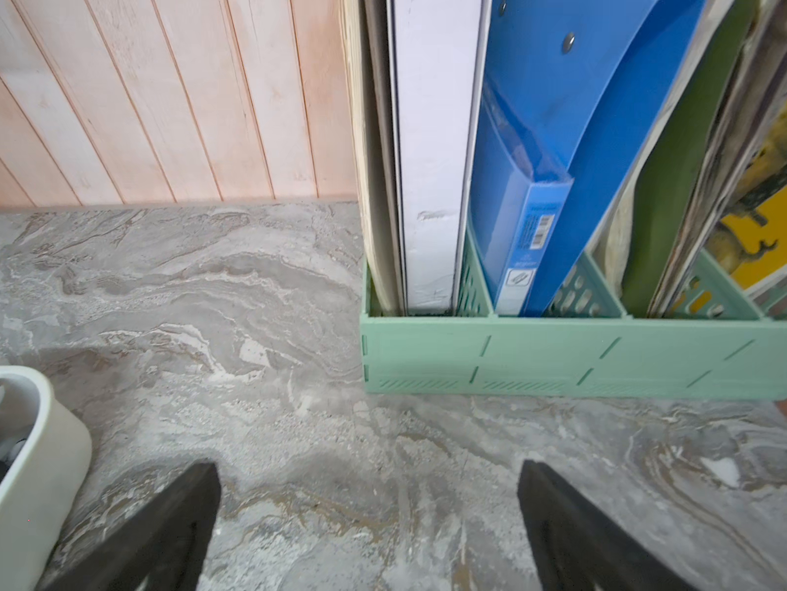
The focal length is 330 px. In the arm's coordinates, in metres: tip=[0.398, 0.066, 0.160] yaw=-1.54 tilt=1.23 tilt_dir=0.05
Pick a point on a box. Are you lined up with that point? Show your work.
Box: pixel (45, 436)
Where the gripper would land, going straight down: (384, 561)
Error right in the image ≈ -0.201 m
Error up in the image ≈ 0.046 m
Image right, in the arm's axes = (cos(yaw), sin(yaw)) = (cos(-1.54), sin(-1.54)) = (0.031, -1.000)
Image up, in the arm's axes = (-sin(yaw), cos(yaw)) = (1.000, 0.031)
Move = error right × image right + error up × image up = -0.201 × (0.031, -1.000) + 0.046 × (1.000, 0.031) = (0.040, 0.202) m
New position = tip + move = (0.398, 0.066) + (0.040, 0.202) = (0.438, 0.268) m
Distance to move = √(0.040² + 0.202²) = 0.206 m
Lined up (within 0.02 m)? 0.206 ≥ 0.02, so no
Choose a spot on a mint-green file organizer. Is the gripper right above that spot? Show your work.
Mint-green file organizer: pixel (582, 357)
Where the gripper would land, going straight down: (384, 561)
Error right in the image ≈ 0.139 m
Error up in the image ≈ 0.099 m
Image right, in the arm's axes = (cos(yaw), sin(yaw)) = (cos(-1.54), sin(-1.54)) = (0.031, -1.000)
Image up, in the arm's axes = (-sin(yaw), cos(yaw)) = (1.000, 0.031)
Move = error right × image right + error up × image up = 0.139 × (0.031, -1.000) + 0.099 × (1.000, 0.031) = (0.103, -0.136) m
New position = tip + move = (0.398, 0.066) + (0.103, -0.136) = (0.501, -0.070) m
Distance to move = √(0.103² + (-0.136)²) = 0.171 m
Lined up (within 0.02 m)? 0.171 ≥ 0.02, so no
